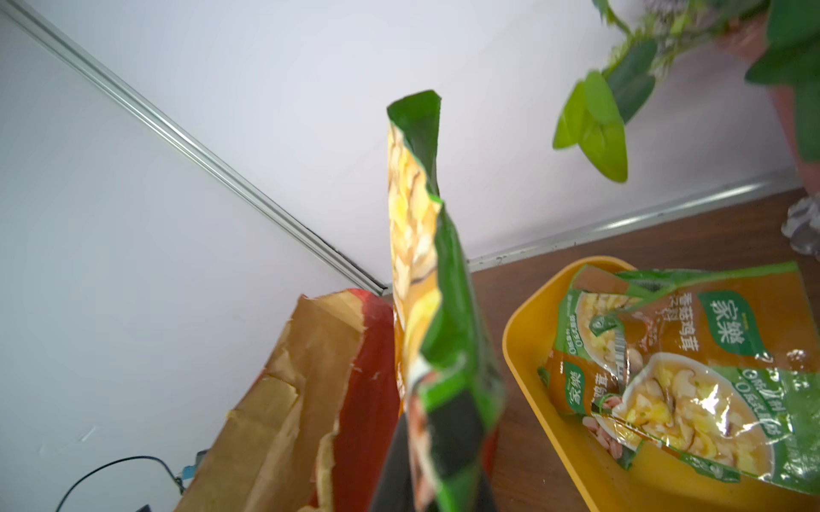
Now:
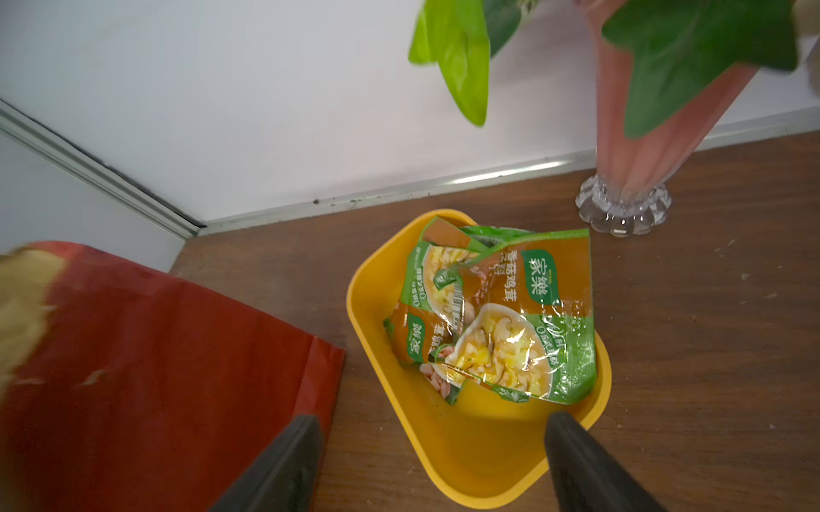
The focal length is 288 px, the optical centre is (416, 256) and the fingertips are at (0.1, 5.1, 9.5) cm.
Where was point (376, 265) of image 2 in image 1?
[527, 314]
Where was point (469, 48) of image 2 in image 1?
[604, 129]
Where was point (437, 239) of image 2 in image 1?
[590, 286]
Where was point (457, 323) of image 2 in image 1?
[622, 373]
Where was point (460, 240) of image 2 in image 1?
[617, 286]
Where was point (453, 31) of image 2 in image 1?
[588, 121]
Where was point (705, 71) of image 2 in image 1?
out of view
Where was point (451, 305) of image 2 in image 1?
[612, 354]
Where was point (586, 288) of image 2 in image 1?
[808, 335]
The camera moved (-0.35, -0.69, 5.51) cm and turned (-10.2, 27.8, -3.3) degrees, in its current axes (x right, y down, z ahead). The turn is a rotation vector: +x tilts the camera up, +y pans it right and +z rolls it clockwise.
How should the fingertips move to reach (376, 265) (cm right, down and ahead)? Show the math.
In image 1: (527, 314)
Lens distortion: small
Corrected for the turn = (527, 314) rotated by (10.2, -27.8, 3.3) degrees = (379, 261)
Parallax in y = 261 - 265 = -4 px, too small to triangulate
Depth: about 33.7 cm
Right of the camera = (x - centre x) * depth / focal length = (376 - 416) * 33.7 / 288 = -4.7 cm
Down from the camera = (y - centre y) * depth / focal length = (265 - 256) * 33.7 / 288 = 1.1 cm
Offset = (right, down, depth) - fingertips = (-4.7, 1.1, 33.7) - (0.1, 5.1, 9.5) = (-4.8, -4.0, 24.2) cm
Is that point where the fingertips would close? no
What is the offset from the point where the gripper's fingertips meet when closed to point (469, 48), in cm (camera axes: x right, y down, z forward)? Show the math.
In image 1: (604, 129)
Lens distortion: small
Corrected for the turn = (604, 129) rotated by (10.2, -27.8, 3.3) degrees = (458, 98)
Parallax in y = 98 - 48 = 50 px
Pixels from centre = 98 - 256 = -158 px
Depth = (focal length * move down - pixels from centre * move ahead) / parallax = (288 * (-0.69) - (-158) * 5.51) / 50 = (-198.72 - (-870.58)) / 50 = 671.86 / 50 = 13.4 cm
Right of the camera: about 2.5 cm
Down from the camera: about -9.1 cm
Offset = (right, down, depth) - fingertips = (2.5, -9.1, 13.4) - (0.1, 5.1, 9.5) = (2.4, -14.2, 3.9) cm
Is that point where the fingertips would close? no
